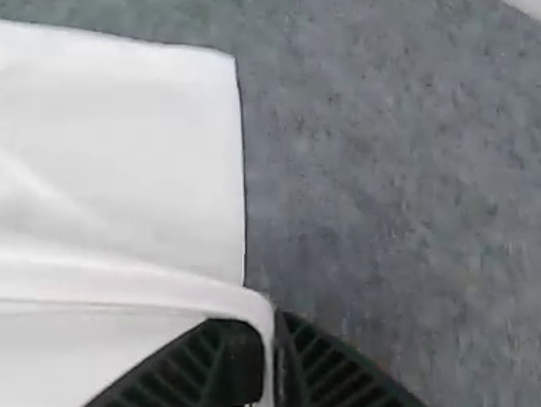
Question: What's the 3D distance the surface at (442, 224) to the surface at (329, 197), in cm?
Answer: 5.8

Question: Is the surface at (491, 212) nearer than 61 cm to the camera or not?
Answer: Yep

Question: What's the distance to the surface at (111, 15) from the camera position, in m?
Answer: 0.280

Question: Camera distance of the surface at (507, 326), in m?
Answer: 0.293

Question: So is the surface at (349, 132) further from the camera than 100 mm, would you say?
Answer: Yep

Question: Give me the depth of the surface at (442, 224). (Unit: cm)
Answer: 30.0

